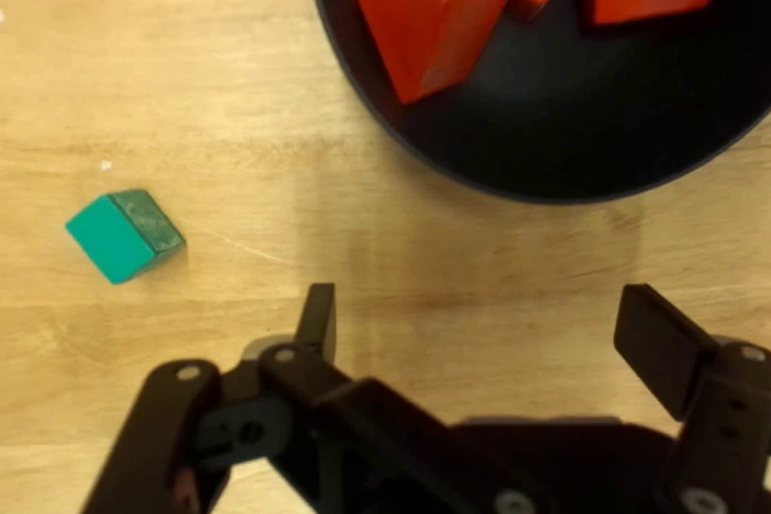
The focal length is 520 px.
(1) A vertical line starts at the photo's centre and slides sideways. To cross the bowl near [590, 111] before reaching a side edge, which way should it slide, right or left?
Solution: Right
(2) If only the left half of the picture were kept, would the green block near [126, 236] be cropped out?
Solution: No
